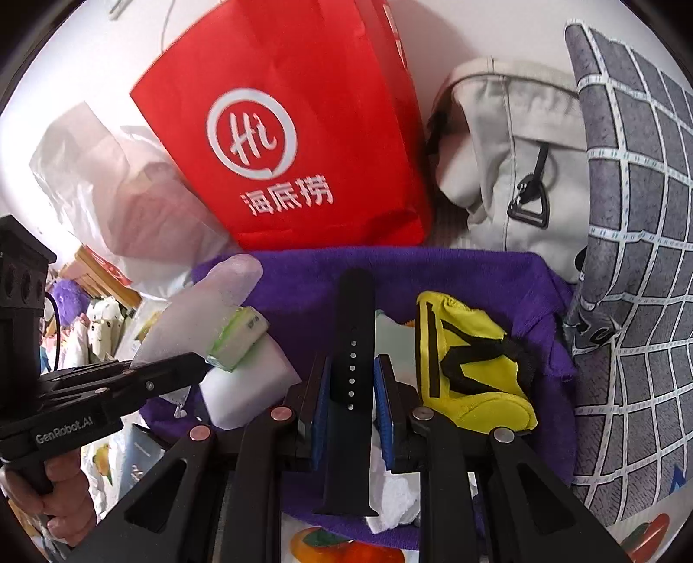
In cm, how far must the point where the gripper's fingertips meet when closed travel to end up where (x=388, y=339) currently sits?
6.6

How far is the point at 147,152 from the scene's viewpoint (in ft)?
0.832

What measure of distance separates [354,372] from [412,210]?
14.4 cm

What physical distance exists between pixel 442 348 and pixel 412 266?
9.5 cm

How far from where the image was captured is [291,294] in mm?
265

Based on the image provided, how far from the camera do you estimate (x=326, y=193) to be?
208 mm

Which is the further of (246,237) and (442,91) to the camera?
(246,237)

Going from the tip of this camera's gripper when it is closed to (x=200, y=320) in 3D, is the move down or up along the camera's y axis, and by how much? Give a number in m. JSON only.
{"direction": "up", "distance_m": 0.021}

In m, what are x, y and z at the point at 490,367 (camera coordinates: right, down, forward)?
(0.074, 0.039, 0.126)

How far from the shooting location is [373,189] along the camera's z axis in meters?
0.196

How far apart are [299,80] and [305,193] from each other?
0.099m

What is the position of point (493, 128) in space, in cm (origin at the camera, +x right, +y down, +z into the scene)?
(10.0, -11.7, 14.2)

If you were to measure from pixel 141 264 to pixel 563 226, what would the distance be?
42.5 centimetres

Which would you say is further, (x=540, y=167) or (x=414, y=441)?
(x=540, y=167)

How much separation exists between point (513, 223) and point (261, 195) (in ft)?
0.712

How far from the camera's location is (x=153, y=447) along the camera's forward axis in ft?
0.473

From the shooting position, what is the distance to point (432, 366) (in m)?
0.125

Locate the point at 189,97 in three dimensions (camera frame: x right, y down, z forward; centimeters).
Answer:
(-13.4, -16.2, 14.4)

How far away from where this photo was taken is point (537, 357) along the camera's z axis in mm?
135

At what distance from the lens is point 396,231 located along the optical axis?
227mm

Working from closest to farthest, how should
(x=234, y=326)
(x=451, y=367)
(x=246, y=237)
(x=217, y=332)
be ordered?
(x=451, y=367) → (x=217, y=332) → (x=234, y=326) → (x=246, y=237)

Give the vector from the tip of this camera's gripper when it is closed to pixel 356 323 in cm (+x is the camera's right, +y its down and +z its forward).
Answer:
(0.1, -2.2, 0.6)

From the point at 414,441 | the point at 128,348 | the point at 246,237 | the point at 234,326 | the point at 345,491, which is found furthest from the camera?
the point at 128,348

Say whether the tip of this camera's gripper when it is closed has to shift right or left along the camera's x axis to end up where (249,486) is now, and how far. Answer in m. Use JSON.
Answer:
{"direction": "left", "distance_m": 0.025}

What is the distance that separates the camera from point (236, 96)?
144mm

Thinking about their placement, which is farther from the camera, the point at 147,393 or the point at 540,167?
the point at 540,167

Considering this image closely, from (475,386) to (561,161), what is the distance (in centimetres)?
15.9
